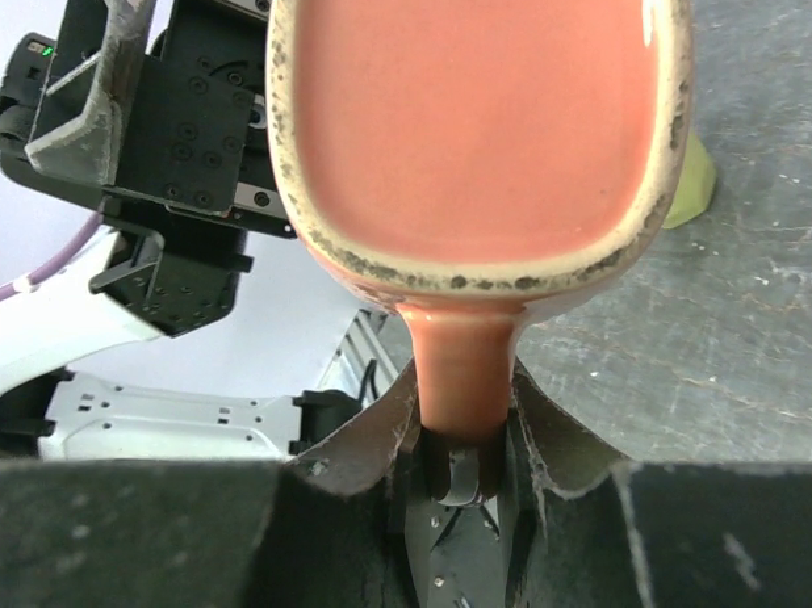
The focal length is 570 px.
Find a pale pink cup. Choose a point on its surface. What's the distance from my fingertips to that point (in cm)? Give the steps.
Where the fingertips would meet: at (465, 358), depth ≈ 15.0 cm
Pale pink cup: at (480, 99), depth ≈ 8.2 cm
Ahead = object depth − fingertip depth = 8.2 − 15.0 = -6.8 cm
Right of the fingertips ≈ 0.3 cm
Down from the fingertips ≈ -4.5 cm
Distance = √(ahead² + right² + down²) = √((-6.8)² + 0.3² + (-4.5)²) = 8.2 cm
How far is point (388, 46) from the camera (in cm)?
8.1
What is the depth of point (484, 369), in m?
0.09
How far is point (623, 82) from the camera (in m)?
0.08
